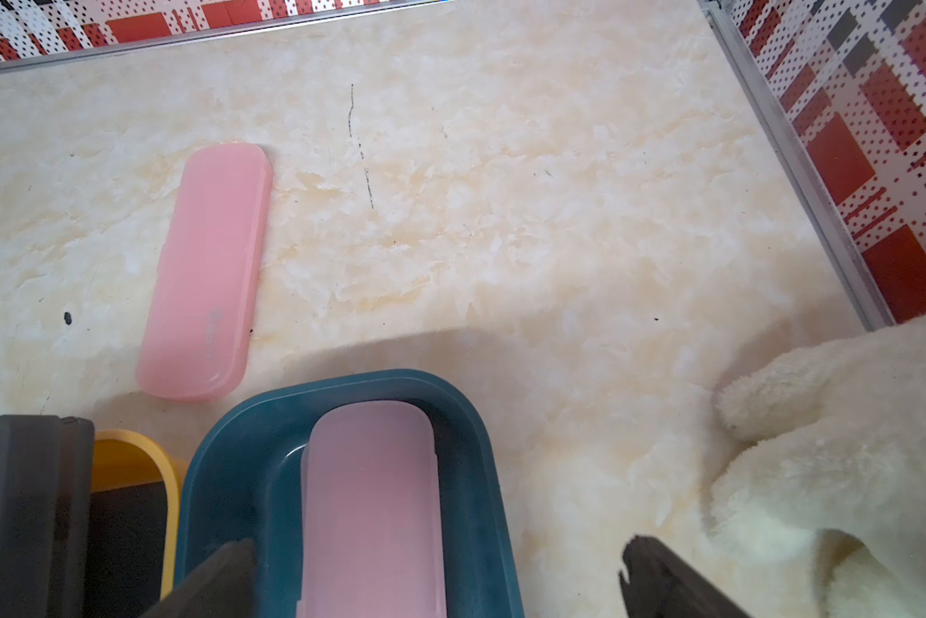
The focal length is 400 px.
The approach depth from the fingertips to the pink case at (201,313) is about 225 millimetres.
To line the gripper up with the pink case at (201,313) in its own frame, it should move 188 millimetres left and 27 millimetres down.
